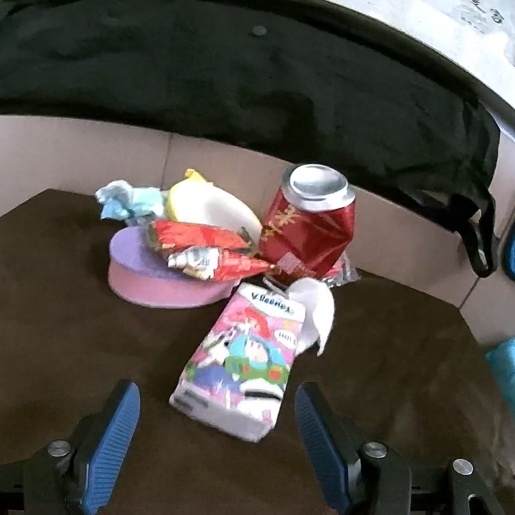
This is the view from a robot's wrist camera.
* **the cartoon-printed packet width across (inches):** 2
* **front-most of the cartoon-printed packet, the red can:** cartoon-printed packet
